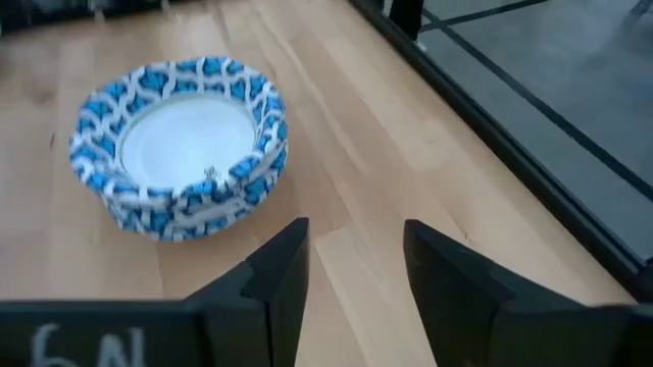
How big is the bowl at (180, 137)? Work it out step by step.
Actual size ~ 16.4 cm
Edge pixels: (72, 163), (286, 138)
Size in pixels = sqrt((286 - 72)**2 + (163 - 138)**2) = 215 px
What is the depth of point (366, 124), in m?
0.397
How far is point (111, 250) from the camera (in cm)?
30.4
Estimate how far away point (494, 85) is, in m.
1.819
